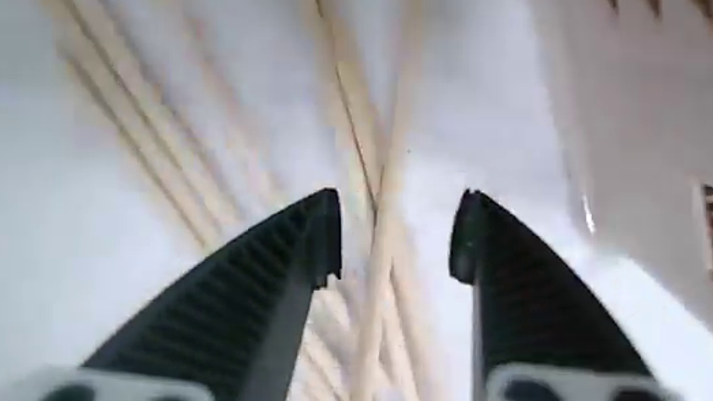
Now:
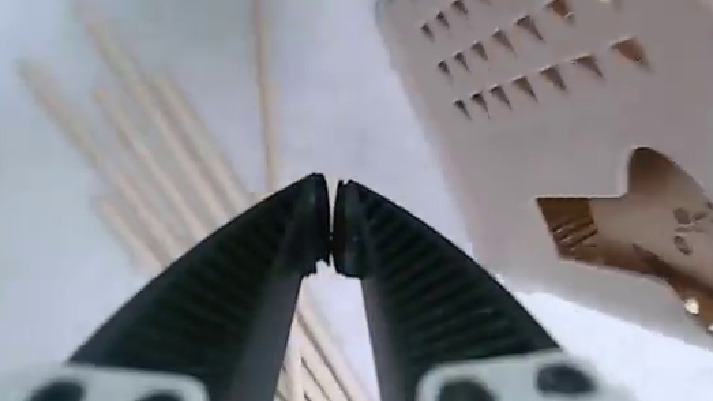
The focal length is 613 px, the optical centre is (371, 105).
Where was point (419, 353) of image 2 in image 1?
on the gripper
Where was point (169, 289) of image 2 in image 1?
on the gripper
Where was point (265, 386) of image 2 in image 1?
on the gripper
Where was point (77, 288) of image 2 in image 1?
[17, 152]
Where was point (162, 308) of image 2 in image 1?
on the gripper
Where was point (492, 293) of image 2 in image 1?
on the gripper
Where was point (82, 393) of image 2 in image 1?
on the gripper
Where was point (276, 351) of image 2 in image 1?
on the gripper
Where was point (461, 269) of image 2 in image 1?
on the gripper
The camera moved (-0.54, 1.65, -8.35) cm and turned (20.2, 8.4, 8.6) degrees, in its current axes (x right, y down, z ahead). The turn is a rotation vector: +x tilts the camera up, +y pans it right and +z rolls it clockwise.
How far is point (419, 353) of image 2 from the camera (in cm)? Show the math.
Same point in image 1: it moves with the camera, so can't triangulate
Depth ≈ 8.6 cm
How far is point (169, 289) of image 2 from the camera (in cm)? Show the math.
Same point in image 1: it moves with the camera, so can't triangulate
Depth ≈ 9.8 cm
